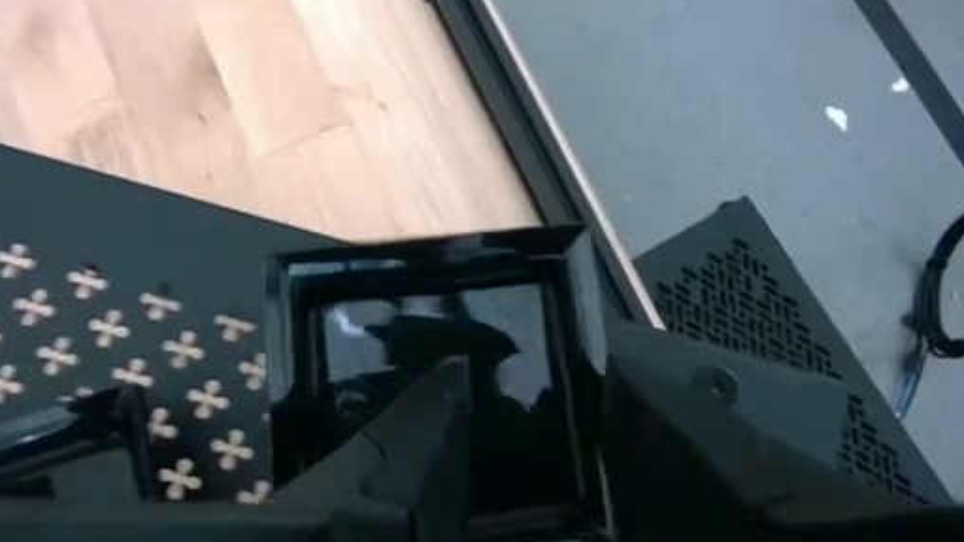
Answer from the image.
Question: please estimate depth for the square mini plate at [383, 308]
In mm, please.
Answer: The camera is 126 millimetres from the square mini plate.

Question: Gripper aimed at the square mini plate, within 10 millimetres? Answer yes or no.
Answer: No

